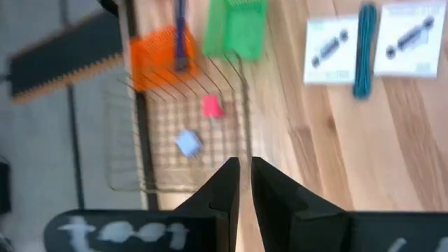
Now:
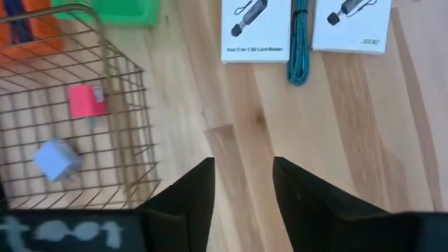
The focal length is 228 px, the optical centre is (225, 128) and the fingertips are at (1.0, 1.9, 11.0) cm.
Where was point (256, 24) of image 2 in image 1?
[330, 57]
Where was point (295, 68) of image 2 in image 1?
[359, 87]
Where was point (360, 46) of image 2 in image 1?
[414, 70]
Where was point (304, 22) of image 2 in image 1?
[367, 55]
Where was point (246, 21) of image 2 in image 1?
[323, 55]
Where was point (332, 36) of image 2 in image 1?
[390, 64]
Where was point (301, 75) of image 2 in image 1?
[364, 92]
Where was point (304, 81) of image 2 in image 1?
[366, 97]
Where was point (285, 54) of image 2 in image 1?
[352, 78]
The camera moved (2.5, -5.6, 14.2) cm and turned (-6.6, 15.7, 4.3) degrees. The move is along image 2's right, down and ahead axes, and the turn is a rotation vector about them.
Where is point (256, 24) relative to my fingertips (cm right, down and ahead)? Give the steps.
Match in image 1: (330, 57)
Lens distortion: small
Corrected for the turn = (330, 57) rotated by (6.6, -15.7, -4.3) degrees = (258, 29)
Shift in y = 29 - 24 = 5 px, too small to triangulate
Depth by eye ≈ 27.5 cm
Right of the camera ≈ 3.8 cm
Down from the camera ≈ -12.7 cm
Offset = (right, down, depth) - fingertips = (3.8, -12.7, 27.5) - (1.0, 1.9, 11.0) = (2.8, -14.6, 16.5) cm
Between the fingers? no
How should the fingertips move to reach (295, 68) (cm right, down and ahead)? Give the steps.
Match in image 1: (359, 87)
Lens distortion: small, but the shift is too small to rely on once the turn is undone
Depth by eye ≈ 27.1 cm
Right of the camera = (x - centre x) · depth / focal length = (295 - 225) · 27.1 / 228 = 8.3 cm
Down from the camera = (y - centre y) · depth / focal length = (68 - 128) · 27.1 / 228 = -7.1 cm
Offset = (right, down, depth) - fingertips = (8.3, -7.1, 27.1) - (1.0, 1.9, 11.0) = (7.3, -9.0, 16.1) cm
Between the fingers? no
